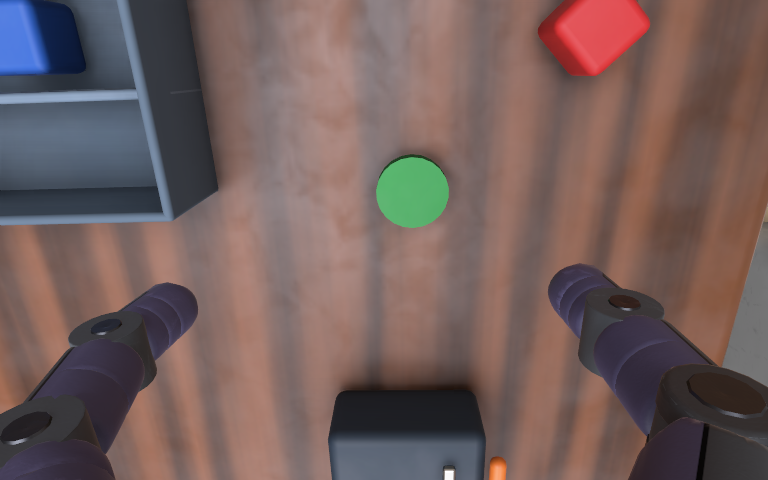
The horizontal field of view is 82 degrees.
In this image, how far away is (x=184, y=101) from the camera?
0.23 metres

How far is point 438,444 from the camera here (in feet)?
0.90

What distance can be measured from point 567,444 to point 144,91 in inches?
13.91

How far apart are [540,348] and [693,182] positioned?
138 millimetres

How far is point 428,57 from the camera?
0.24 metres

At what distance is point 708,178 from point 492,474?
0.709ft

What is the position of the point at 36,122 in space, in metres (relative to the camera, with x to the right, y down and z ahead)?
(-0.199, -0.067, 0.255)

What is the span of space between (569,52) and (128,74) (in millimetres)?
230

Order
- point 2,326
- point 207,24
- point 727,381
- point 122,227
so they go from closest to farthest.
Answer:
point 727,381 < point 207,24 < point 122,227 < point 2,326

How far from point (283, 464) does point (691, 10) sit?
0.40 m

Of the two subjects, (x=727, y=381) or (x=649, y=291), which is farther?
(x=649, y=291)

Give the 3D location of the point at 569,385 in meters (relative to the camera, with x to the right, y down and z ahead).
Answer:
(0.131, 0.102, 0.314)

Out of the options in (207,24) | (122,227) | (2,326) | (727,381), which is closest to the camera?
(727,381)

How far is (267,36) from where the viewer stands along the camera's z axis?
23.9cm

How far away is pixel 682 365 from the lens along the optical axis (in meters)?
0.09

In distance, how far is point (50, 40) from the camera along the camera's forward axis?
21.6 cm

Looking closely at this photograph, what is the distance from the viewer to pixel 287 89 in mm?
249

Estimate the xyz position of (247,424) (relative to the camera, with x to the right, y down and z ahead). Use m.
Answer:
(-0.103, 0.139, 0.335)

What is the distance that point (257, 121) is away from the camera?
25.5cm

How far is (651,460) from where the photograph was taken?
0.226 feet

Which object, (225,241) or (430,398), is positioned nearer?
(225,241)

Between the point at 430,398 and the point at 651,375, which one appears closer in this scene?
the point at 651,375

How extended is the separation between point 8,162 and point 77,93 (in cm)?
9.4
